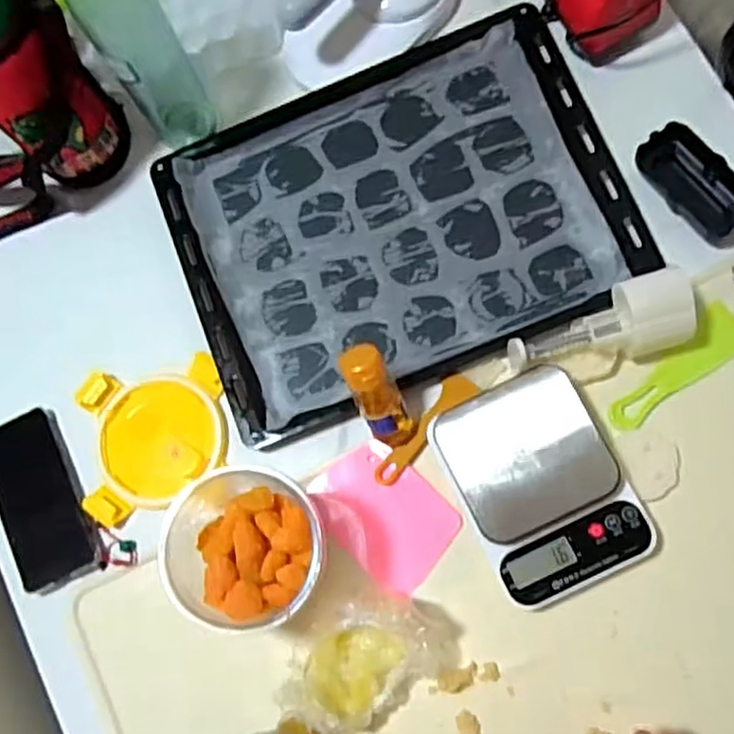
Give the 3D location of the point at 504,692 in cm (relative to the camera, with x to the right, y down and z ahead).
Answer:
(11.4, 26.9, 51.1)

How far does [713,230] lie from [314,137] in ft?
1.23

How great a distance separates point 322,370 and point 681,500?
33.0 centimetres

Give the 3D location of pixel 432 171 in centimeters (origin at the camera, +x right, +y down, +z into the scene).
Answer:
(6.4, -17.4, 66.9)

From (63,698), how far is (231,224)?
0.46 m

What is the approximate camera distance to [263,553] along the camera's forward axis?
0.50 metres

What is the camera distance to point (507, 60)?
68.5 centimetres

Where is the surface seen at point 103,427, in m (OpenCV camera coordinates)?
(-0.241, 0.061, 0.628)

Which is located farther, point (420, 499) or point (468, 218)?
point (468, 218)

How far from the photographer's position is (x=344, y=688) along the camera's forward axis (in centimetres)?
51.4

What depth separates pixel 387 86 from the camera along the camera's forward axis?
0.71 m

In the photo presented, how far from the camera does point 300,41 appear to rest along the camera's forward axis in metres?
0.71

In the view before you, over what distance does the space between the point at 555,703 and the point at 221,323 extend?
1.439ft

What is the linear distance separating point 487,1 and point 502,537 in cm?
53.7

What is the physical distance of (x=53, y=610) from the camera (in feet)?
1.92

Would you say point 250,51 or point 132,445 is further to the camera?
point 250,51

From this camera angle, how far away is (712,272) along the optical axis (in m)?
0.60

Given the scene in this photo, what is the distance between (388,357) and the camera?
2.030 feet

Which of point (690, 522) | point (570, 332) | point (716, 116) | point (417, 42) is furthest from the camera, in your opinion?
point (417, 42)

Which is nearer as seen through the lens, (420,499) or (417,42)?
(420,499)

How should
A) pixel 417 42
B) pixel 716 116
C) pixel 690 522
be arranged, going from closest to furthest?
pixel 690 522, pixel 716 116, pixel 417 42

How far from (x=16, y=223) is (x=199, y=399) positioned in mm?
272

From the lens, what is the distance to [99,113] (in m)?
0.68
